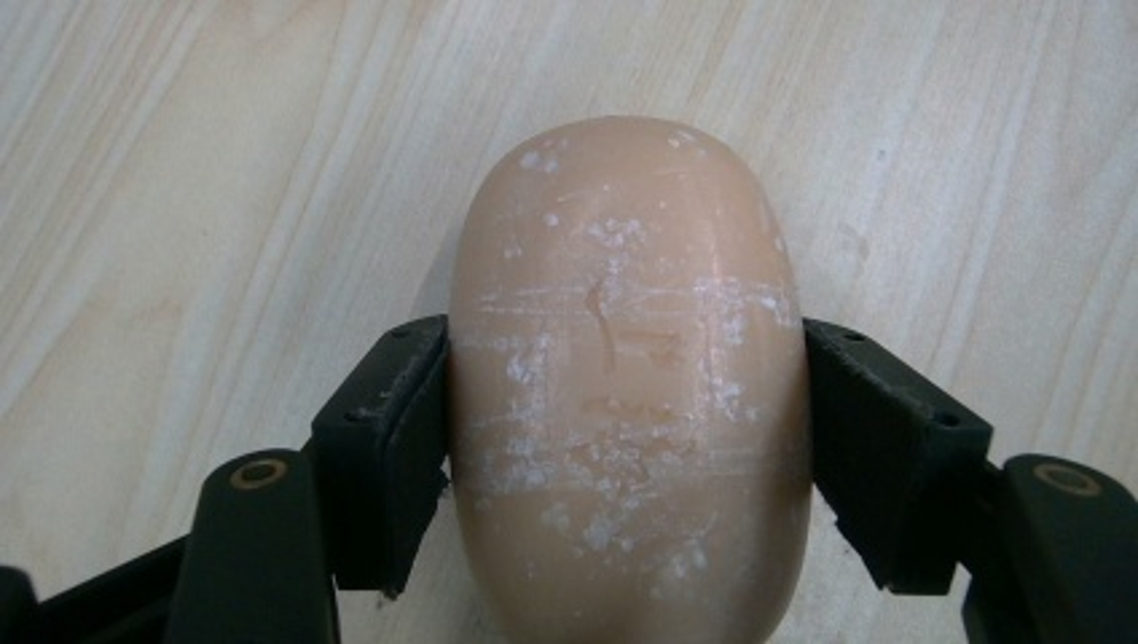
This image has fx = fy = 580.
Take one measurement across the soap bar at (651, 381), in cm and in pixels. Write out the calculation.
Physical span ~ 5.2 cm
Edge pixels: (449, 381), (806, 381)
Span in pixels = 806 - 449 = 357 px
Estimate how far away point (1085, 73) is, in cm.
12.5
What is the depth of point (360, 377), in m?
0.077
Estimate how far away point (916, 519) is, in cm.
6.9
